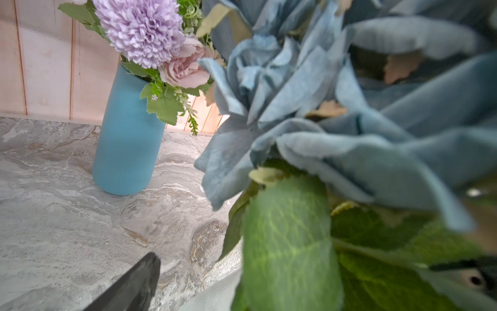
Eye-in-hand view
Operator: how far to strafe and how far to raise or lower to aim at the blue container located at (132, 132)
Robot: 16.6 centimetres left and 0.5 centimetres up.
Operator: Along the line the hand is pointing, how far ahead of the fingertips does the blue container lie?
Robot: Something like 19.4 centimetres.
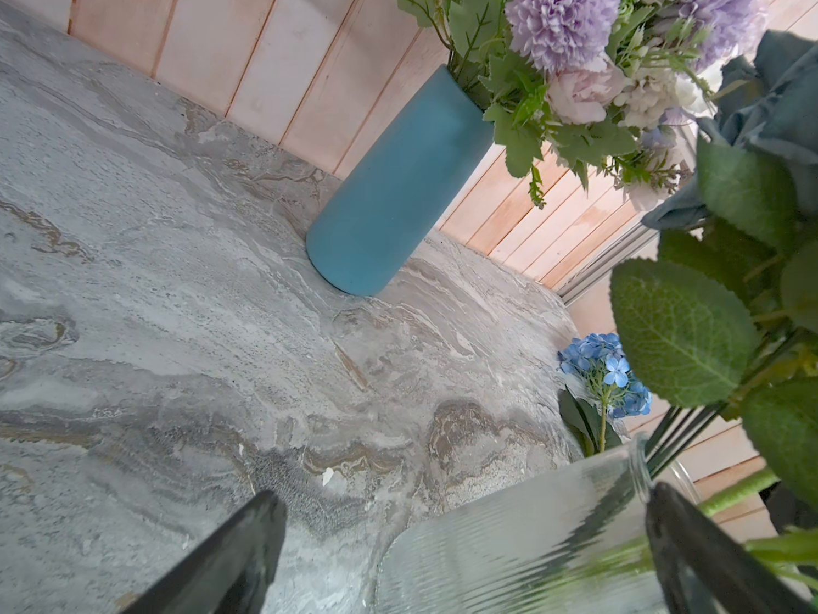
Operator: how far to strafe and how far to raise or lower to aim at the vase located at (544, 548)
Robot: 4.4 centimetres right and 11.0 centimetres down.
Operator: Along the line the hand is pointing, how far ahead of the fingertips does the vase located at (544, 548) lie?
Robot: Something like 5.5 centimetres.
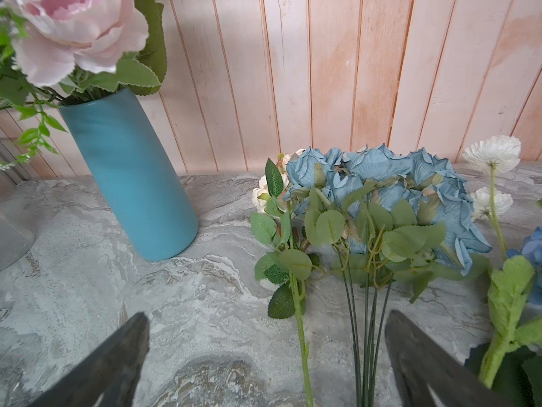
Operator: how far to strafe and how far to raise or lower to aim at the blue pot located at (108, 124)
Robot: 15.4 centimetres left and 3.3 centimetres up.
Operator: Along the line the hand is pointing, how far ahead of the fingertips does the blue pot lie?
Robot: Something like 18.2 centimetres.
